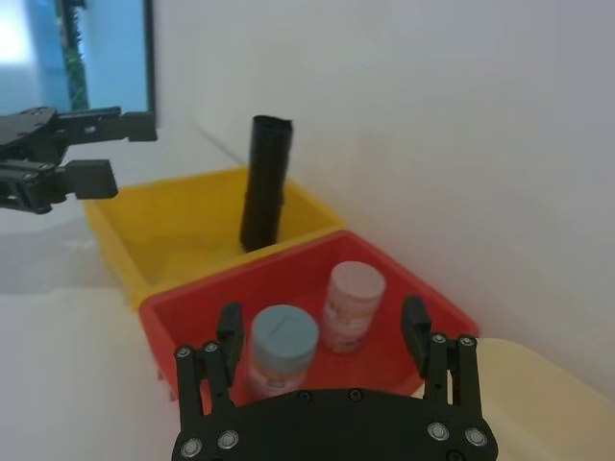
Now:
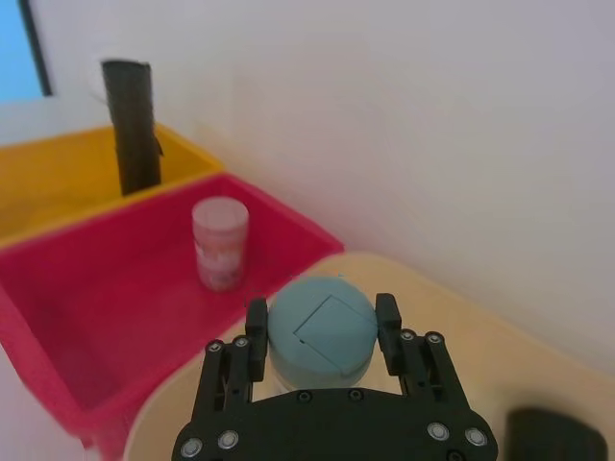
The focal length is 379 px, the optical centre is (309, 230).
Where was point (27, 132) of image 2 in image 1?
[144, 162]
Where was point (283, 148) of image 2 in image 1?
[404, 210]
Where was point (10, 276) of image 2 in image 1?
[161, 321]
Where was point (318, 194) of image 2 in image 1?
[437, 261]
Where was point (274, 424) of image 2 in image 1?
on the gripper
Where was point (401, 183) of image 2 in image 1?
[542, 268]
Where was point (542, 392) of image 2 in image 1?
out of view
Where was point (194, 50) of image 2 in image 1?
[319, 105]
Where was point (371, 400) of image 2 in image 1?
on the gripper
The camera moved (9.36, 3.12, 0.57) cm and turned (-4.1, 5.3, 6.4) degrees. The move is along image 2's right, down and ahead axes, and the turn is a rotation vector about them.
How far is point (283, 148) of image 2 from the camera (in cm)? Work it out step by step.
Match in image 1: (404, 210)
Lens distortion: small
Without the rotation = (404, 210) rotated by (4.1, -5.3, -6.4) degrees = (364, 175)
Shift in x = 364 - 283 = 81 px
Pixels from centre = 364 - 309 = 55 px
Depth = (focal length * move right - pixels from centre * move ahead) / shift = (379 * 9.36 - 55 * 0.57) / 81 = (3547.44 - 31.35) / 81 = 3516.09 / 81 = 43.4 cm
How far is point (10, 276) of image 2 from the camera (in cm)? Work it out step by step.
Match in image 1: (161, 321)
Lens distortion: small
Without the rotation = (161, 321) rotated by (4.1, -5.3, -6.4) degrees = (132, 314)
Shift in x = 132 - 10 = 122 px
Pixels from centre = 132 - 309 = -177 px
Depth = (focal length * move right - pixels from centre * move ahead) / shift = (379 * 9.36 - (-177) * 0.57) / 122 = (3547.44 - (-100.89)) / 122 = 3648.33 / 122 = 29.9 cm
